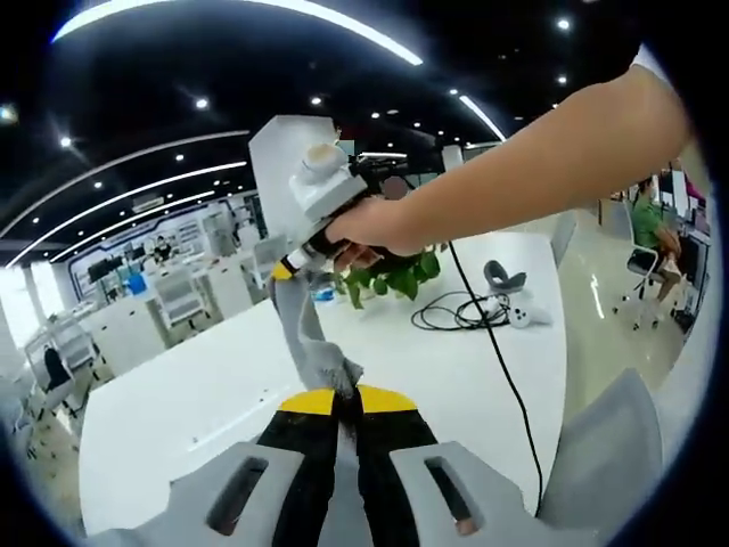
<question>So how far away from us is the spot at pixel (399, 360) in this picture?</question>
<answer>approximately 1.8 ft</answer>
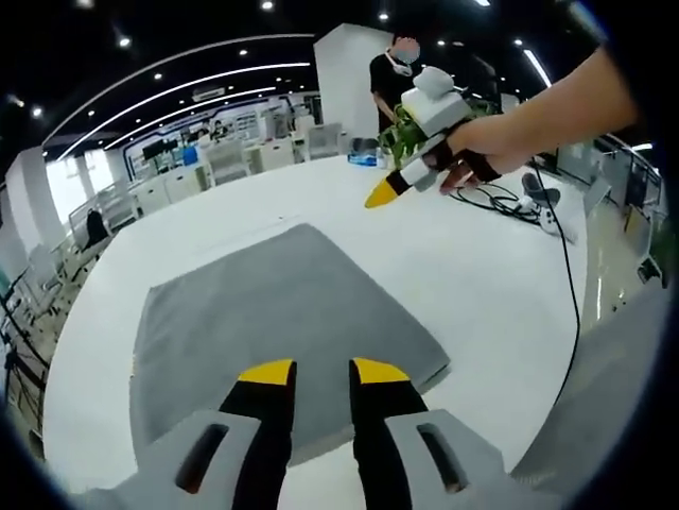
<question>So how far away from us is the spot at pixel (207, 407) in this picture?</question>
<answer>approximately 0.5 ft</answer>
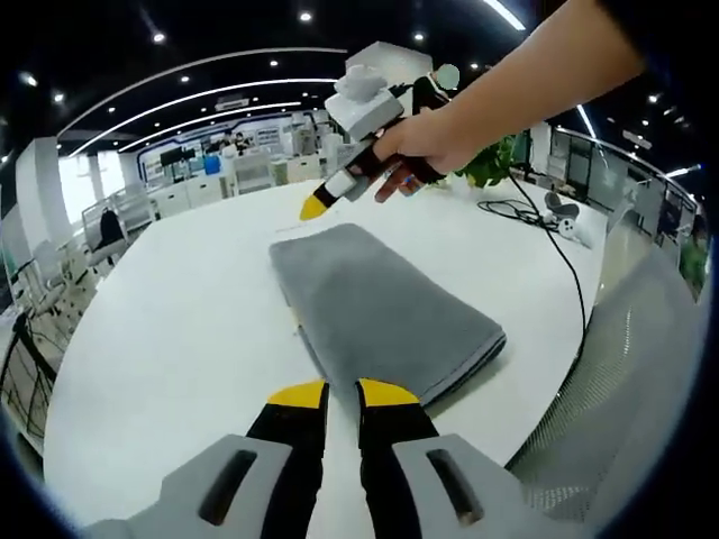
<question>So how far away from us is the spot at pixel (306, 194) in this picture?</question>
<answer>approximately 2.8 ft</answer>
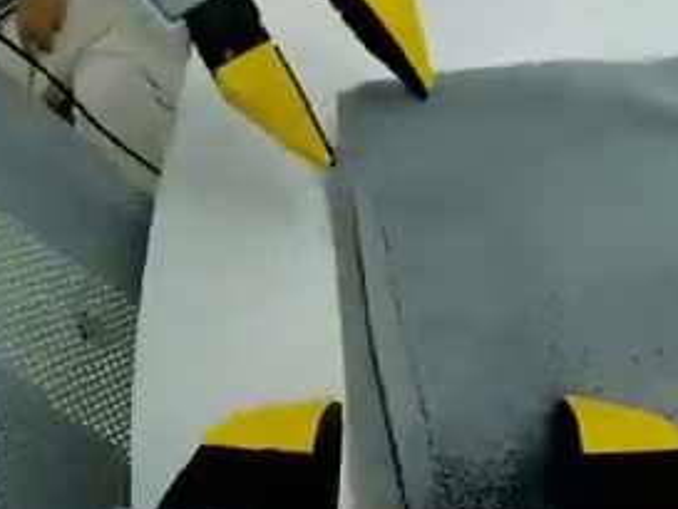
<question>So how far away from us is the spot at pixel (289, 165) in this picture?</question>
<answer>approximately 0.7 ft</answer>
